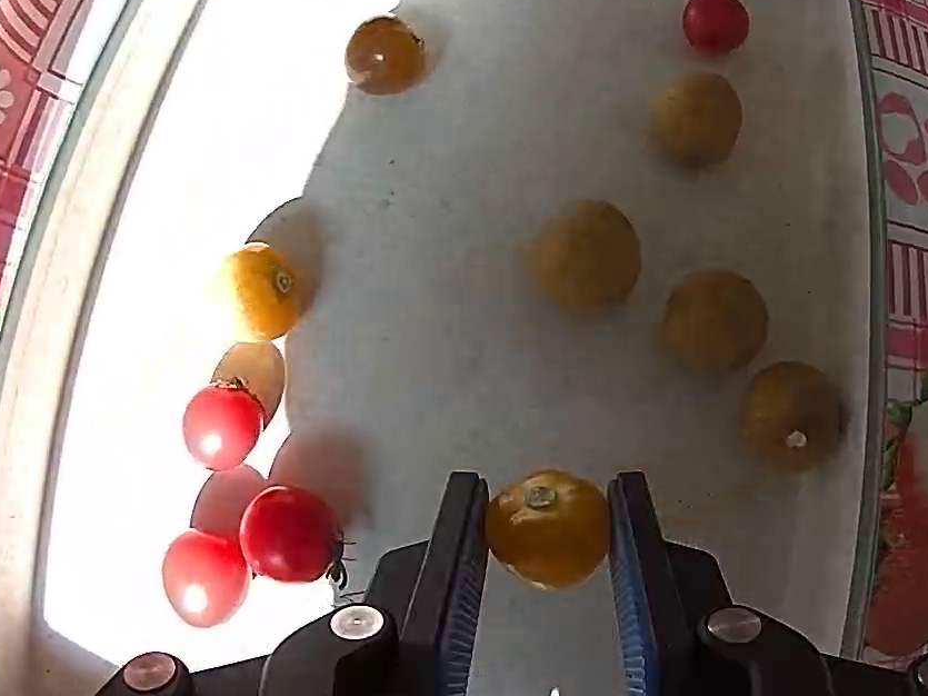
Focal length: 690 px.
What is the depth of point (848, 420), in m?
0.16
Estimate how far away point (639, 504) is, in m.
0.11
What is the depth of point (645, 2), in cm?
20.7
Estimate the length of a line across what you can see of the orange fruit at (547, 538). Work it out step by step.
Actual size ≈ 2.2 cm
Endpoints: (547, 470), (547, 588)
Size in pixels = 588 - 470 = 118 px
